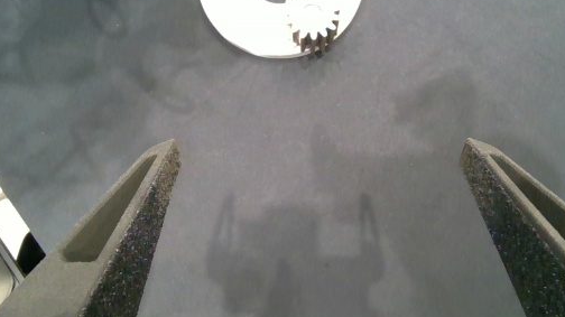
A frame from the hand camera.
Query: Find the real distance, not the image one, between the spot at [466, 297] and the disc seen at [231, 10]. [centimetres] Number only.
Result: 29
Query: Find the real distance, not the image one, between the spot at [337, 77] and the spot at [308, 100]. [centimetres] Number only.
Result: 3
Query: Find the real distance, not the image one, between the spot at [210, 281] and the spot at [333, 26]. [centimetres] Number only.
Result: 21
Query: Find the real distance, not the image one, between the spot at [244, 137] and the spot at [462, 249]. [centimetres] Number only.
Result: 19
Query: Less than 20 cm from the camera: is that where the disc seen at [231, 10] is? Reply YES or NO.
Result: NO
